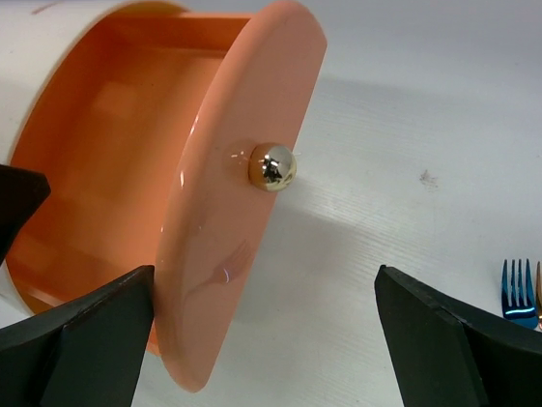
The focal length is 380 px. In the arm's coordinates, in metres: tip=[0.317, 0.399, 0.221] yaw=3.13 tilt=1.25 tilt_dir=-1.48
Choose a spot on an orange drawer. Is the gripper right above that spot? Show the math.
Orange drawer: at (239, 223)
Spot straight below the gripper: (336, 331)
Gap right in the picture ≈ -0.013 m
Gap up in the picture ≈ 0.025 m
Picture right, in the arm's axes = (cos(yaw), sin(yaw)) = (cos(3.13), sin(3.13)) = (-1.000, 0.012)
Picture up, in the arm's axes = (-sin(yaw), cos(yaw)) = (-0.012, -1.000)
Move = gap right * picture right + gap up * picture up = -0.013 * (-1.000, 0.012) + 0.025 * (-0.012, -1.000) = (0.013, -0.025) m
Goal = tip + move = (0.317, 0.399) + (0.013, -0.025) = (0.330, 0.374) m
Distance to move = sqrt(0.013^2 + (-0.025)^2) = 0.028 m
Lined up (within 0.02 m)? 0.028 >= 0.02, so no
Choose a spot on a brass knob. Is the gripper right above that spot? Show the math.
Brass knob: at (274, 166)
Spot straight below the gripper: (336, 331)
Gap right in the picture ≈ 0.007 m, ignoring height (the point only appears left of the landing spot because of the viewpoint)
Gap up in the picture ≈ 0.043 m
Picture right, in the arm's axes = (cos(yaw), sin(yaw)) = (cos(3.13), sin(3.13)) = (-1.000, 0.012)
Picture up, in the arm's axes = (-sin(yaw), cos(yaw)) = (-0.012, -1.000)
Move = gap right * picture right + gap up * picture up = 0.007 * (-1.000, 0.012) + 0.043 * (-0.012, -1.000) = (-0.008, -0.043) m
Goal = tip + move = (0.317, 0.399) + (-0.008, -0.043) = (0.309, 0.356) m
Distance to move = sqrt((-0.008)^2 + (-0.043)^2) = 0.044 m
Lined up (within 0.02 m)? 0.044 >= 0.02, so no
